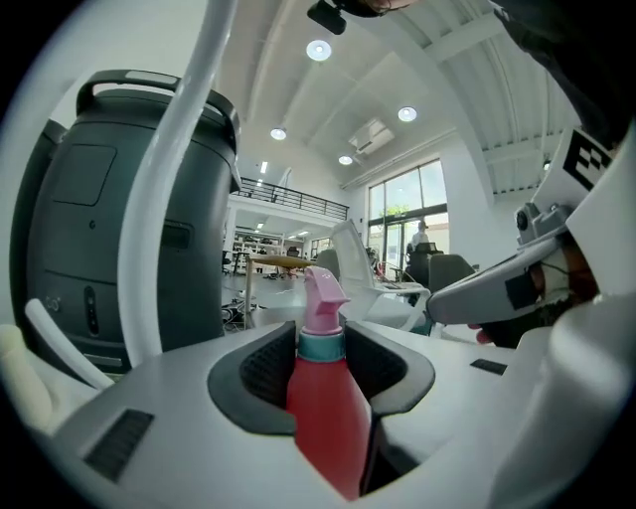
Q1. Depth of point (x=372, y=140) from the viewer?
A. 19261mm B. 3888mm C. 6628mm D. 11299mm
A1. B.

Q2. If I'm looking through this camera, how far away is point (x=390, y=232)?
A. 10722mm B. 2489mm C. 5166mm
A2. C.

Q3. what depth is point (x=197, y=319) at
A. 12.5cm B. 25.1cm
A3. B.

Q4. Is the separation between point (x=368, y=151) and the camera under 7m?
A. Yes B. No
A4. A.

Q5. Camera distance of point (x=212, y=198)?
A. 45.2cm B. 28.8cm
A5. B.

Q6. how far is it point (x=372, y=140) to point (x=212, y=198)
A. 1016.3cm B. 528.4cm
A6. B.

